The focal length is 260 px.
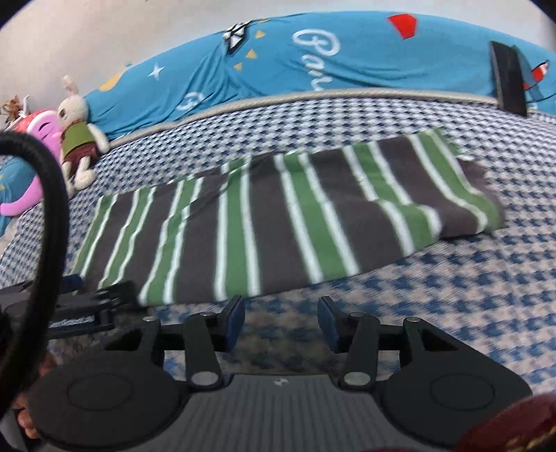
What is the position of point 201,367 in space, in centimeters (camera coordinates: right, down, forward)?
(-2.0, 3.3, 5.9)

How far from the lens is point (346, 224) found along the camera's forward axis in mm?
221

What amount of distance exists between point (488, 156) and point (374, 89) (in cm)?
24.9

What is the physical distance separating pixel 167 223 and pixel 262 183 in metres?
0.122

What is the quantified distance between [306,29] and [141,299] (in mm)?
524

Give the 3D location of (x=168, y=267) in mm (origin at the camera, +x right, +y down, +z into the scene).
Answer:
(-111, 29, 239)

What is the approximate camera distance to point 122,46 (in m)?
0.487

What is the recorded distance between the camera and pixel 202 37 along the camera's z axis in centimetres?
43.2

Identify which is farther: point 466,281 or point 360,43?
point 360,43

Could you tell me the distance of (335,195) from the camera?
24.9cm

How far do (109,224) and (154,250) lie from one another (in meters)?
0.123

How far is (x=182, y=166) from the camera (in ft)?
1.238

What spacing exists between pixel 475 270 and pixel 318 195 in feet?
0.549

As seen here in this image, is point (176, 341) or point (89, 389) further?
point (176, 341)

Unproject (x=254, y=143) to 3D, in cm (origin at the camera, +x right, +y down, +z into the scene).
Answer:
(-3.9, -14.2, 36.5)

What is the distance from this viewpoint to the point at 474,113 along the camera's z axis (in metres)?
0.322

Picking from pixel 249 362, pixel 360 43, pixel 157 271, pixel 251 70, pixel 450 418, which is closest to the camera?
pixel 450 418

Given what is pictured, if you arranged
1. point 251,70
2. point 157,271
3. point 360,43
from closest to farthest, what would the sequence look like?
point 157,271 < point 360,43 < point 251,70

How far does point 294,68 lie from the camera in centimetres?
42.7

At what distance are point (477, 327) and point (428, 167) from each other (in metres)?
0.172

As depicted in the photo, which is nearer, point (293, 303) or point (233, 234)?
point (293, 303)

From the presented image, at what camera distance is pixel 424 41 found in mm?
331

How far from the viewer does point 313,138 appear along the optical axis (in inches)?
13.36
